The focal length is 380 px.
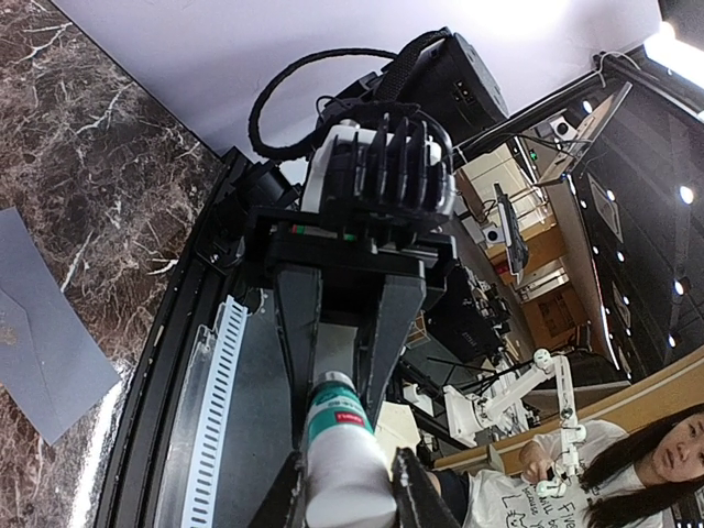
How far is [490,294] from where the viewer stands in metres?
3.935

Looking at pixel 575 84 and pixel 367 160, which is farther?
pixel 575 84

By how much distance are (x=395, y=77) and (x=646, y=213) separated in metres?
4.928

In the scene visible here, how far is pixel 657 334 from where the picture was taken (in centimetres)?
399.6

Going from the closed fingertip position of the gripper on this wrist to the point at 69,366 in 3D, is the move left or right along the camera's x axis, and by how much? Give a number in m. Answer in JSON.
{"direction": "left", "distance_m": 0.263}

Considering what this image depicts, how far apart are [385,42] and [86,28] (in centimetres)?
58.0

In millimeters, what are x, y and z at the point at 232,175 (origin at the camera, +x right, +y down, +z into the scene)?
(-204, -166, 667)

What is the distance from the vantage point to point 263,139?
2.307 feet

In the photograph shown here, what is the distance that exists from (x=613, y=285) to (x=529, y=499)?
5.849 metres

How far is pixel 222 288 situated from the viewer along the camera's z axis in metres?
0.520

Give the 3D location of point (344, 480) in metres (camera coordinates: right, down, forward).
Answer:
(0.001, 0.052, 0.081)

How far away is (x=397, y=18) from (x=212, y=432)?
0.680 metres

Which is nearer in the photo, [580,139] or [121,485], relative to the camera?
[121,485]

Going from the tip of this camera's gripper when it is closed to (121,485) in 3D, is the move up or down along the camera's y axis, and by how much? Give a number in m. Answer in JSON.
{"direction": "down", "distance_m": 0.152}

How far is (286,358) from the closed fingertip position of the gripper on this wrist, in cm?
7.3

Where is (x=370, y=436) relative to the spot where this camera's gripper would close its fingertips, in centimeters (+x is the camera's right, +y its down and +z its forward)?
(0.6, -0.3, 1.4)

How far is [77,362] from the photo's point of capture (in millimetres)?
295

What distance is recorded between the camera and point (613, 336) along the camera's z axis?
524.9 centimetres

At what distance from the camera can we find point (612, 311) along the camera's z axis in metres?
5.196

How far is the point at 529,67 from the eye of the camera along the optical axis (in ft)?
1.925

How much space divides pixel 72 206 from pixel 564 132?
0.846m

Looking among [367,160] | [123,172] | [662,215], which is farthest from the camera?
[662,215]

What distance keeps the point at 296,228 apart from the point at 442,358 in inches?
141.43

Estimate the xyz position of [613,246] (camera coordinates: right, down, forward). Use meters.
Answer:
(4.095, -0.279, 4.707)

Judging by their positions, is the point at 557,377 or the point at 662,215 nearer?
the point at 557,377

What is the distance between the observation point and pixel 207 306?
0.479 m

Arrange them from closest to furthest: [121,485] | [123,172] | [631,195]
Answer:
[121,485] < [123,172] < [631,195]
